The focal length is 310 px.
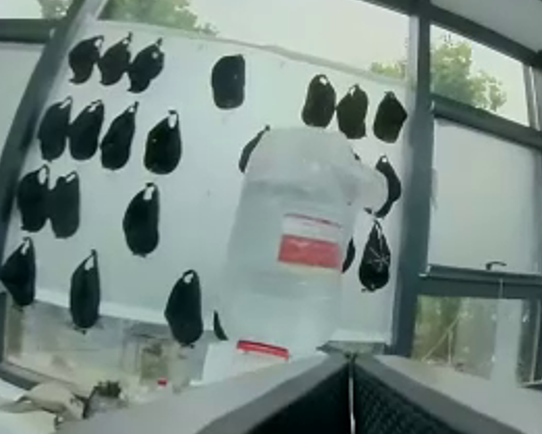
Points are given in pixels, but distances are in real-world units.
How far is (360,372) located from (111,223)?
4.269 feet

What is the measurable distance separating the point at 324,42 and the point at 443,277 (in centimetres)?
122.7

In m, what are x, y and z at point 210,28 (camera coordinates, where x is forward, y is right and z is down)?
(1.357, -0.313, -0.878)

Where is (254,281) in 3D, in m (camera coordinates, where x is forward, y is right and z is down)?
(0.617, -0.034, 0.126)

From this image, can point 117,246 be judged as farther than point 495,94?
No

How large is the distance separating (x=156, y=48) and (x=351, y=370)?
5.092 ft

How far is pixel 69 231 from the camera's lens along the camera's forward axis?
1203 mm

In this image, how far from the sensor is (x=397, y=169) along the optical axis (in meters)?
1.281

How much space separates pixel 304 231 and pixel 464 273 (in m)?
0.970

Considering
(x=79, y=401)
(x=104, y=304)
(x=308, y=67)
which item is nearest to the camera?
(x=79, y=401)

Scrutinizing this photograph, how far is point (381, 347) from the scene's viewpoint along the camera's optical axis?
1202 millimetres

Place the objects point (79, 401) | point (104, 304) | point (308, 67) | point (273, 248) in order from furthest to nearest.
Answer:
point (308, 67) > point (104, 304) > point (79, 401) > point (273, 248)

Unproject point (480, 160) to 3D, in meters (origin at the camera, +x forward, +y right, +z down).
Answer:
(1.291, 1.014, -0.275)

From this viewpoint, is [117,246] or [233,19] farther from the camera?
[233,19]

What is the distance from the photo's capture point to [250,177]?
26.88 inches

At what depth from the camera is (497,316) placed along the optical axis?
1.274m

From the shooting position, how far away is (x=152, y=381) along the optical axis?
1175 millimetres

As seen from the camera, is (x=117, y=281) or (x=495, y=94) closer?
(x=117, y=281)

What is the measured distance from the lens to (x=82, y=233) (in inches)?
47.59

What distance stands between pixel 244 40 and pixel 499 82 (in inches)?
57.24

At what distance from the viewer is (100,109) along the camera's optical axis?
126.4 centimetres

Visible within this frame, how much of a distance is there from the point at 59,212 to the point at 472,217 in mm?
1784

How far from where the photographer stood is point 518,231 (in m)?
1.256
